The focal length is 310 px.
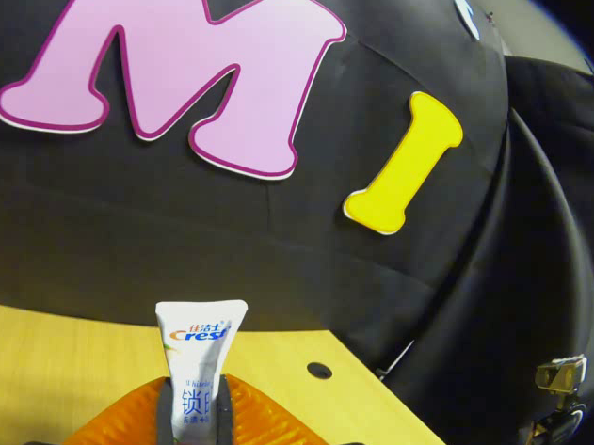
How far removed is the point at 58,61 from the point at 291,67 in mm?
267

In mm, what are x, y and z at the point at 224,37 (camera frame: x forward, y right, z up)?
(277, -59, 241)

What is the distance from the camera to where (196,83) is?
28.8 centimetres

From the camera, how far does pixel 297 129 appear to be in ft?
1.247

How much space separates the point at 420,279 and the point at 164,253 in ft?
2.016

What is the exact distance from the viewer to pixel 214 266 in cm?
42.2

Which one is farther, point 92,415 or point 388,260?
point 388,260

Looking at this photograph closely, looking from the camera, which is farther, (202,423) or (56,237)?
(56,237)

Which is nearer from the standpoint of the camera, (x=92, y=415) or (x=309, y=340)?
(x=92, y=415)

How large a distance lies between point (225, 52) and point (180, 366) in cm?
34.2

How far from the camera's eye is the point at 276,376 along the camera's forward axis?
441mm

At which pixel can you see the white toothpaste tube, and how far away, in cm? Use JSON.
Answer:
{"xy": [198, 347], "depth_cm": 12.6}

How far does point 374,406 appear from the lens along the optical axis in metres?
0.455

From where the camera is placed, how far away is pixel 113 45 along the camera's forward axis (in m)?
0.220

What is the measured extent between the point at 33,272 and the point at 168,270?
0.652 ft

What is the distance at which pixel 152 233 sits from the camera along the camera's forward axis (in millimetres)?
349

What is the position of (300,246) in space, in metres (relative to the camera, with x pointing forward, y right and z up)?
(0.483, 0.007, -0.042)

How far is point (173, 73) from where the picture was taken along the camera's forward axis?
0.270m
